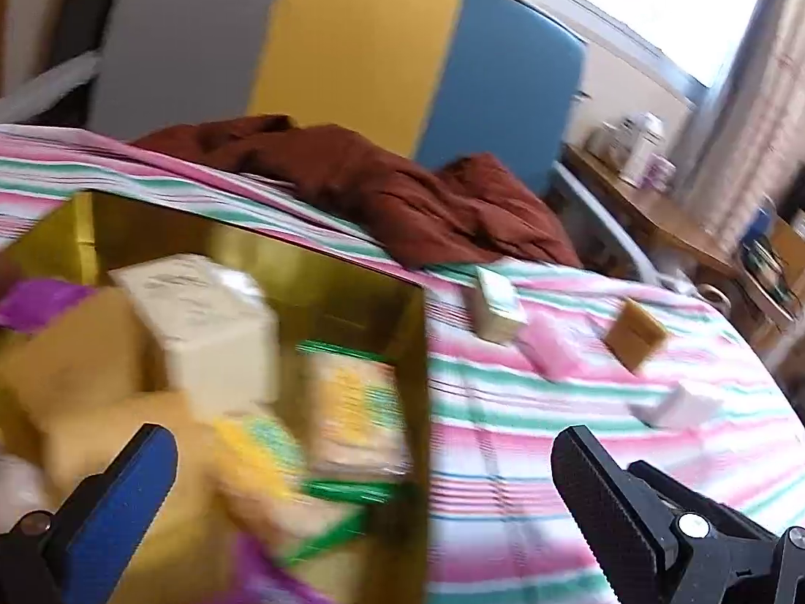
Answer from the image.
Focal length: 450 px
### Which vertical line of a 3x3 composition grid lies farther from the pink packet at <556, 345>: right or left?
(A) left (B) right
A

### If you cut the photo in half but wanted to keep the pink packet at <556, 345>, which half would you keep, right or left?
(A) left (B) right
B

